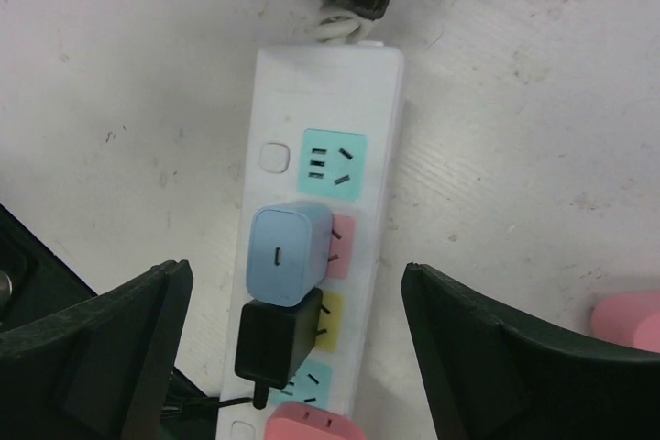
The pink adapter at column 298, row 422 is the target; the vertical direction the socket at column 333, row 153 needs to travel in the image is down.
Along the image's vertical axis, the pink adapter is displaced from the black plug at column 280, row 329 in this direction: down.
